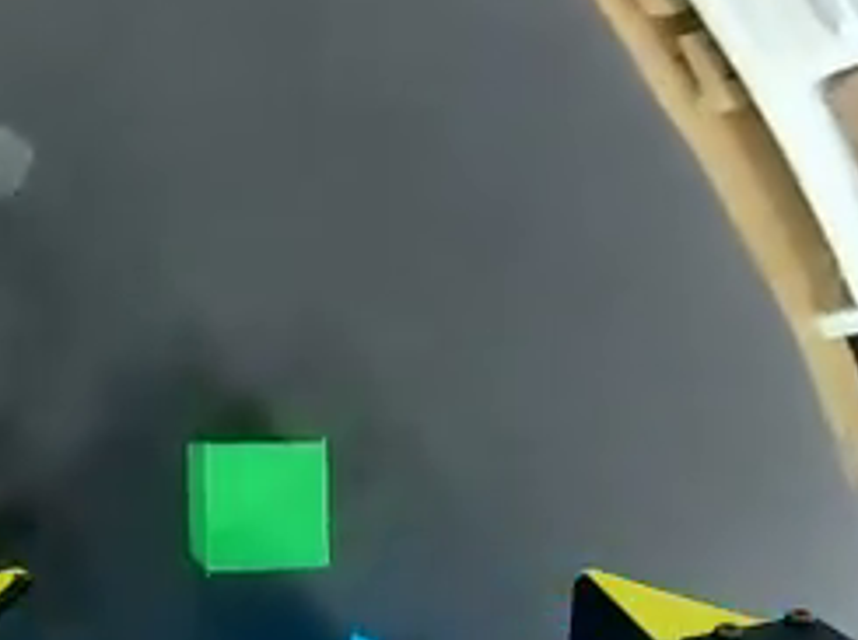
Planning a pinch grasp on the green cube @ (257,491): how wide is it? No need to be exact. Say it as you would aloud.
thirty-one millimetres
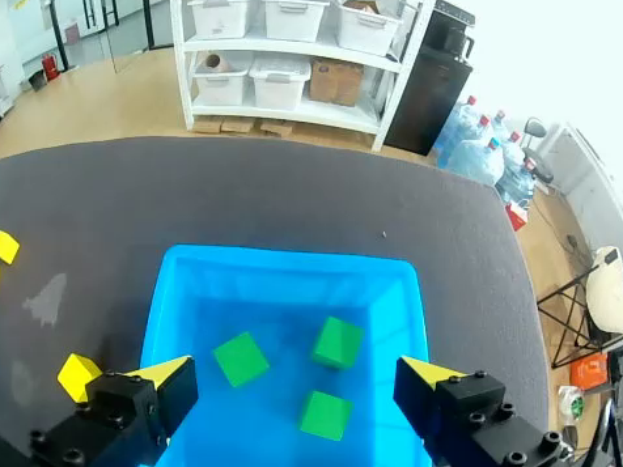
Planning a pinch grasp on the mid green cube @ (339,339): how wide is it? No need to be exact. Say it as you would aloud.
twenty-nine millimetres
